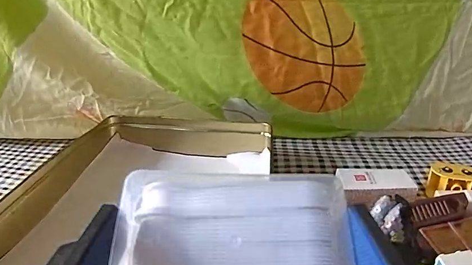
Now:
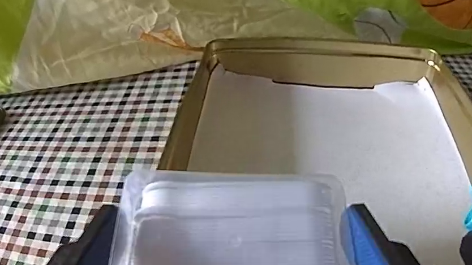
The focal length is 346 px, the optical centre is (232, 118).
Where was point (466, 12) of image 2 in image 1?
[316, 96]
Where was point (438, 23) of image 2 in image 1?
[290, 108]
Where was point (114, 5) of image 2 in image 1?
[57, 86]
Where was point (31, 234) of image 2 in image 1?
out of view
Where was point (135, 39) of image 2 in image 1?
[72, 114]
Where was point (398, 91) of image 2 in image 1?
[245, 159]
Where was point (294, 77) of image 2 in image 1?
[166, 146]
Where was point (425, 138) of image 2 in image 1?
hidden
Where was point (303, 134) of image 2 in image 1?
hidden
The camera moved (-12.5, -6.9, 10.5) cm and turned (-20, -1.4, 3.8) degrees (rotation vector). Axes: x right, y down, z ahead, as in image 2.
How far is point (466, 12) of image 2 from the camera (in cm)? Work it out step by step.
Same point in image 1: (316, 96)
Lens distortion: too large to triangulate
Depth: about 27.5 cm
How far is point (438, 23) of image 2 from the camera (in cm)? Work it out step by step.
Same point in image 1: (290, 108)
Lens distortion: too large to triangulate
Depth: about 29.0 cm
